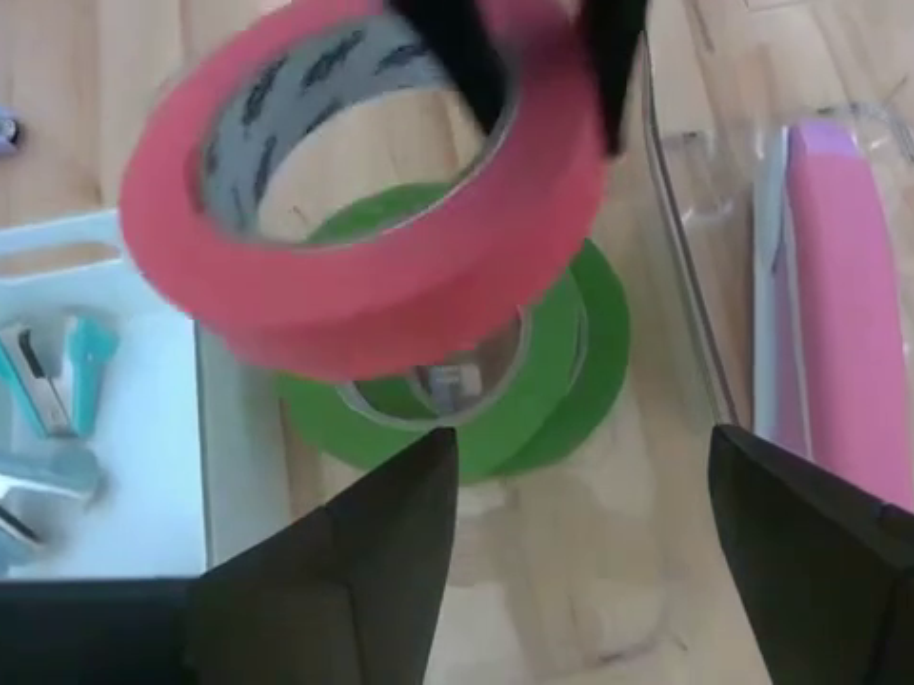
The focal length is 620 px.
hand lateral shift for the green tape roll at (499, 383) (cm; count right as positive):
-2.3
lateral move to align with the pink stapler at (840, 307) (cm; positive means right):
+10.4
the pink stapler at (840, 307) forward offset from fingertips along the tool axis (cm):
12.3
